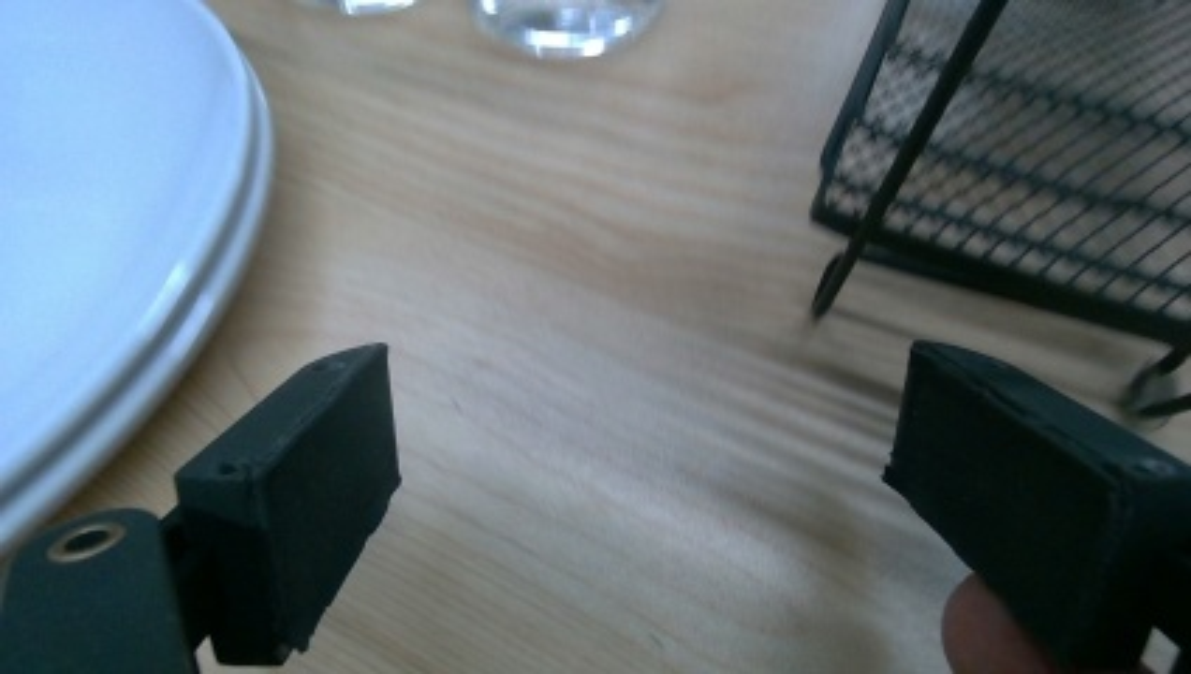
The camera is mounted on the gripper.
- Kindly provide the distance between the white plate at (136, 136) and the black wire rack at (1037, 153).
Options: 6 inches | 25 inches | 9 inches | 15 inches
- 9 inches
